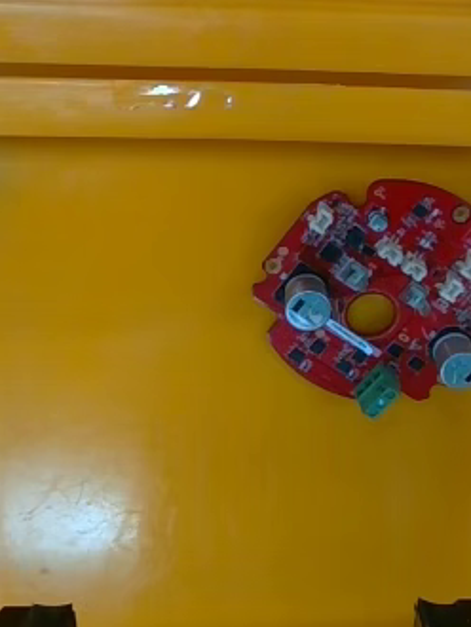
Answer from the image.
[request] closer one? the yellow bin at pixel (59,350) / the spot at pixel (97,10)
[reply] the spot at pixel (97,10)
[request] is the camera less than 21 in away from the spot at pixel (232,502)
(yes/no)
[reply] yes
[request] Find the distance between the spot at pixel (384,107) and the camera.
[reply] 7.7 in
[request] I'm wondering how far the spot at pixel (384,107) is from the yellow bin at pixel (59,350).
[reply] 6.1 in
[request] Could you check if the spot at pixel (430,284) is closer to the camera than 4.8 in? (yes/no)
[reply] no
